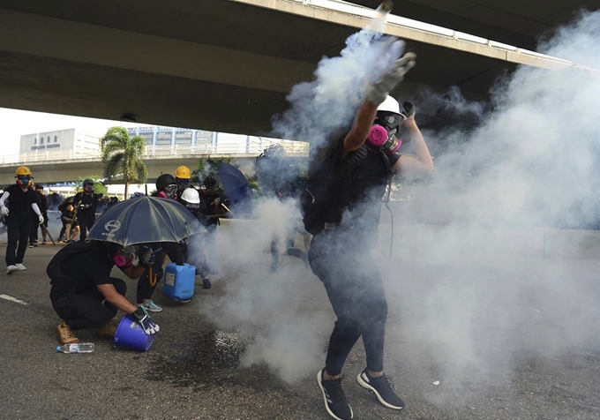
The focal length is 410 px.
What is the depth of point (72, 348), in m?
3.254
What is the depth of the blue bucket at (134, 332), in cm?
326.2
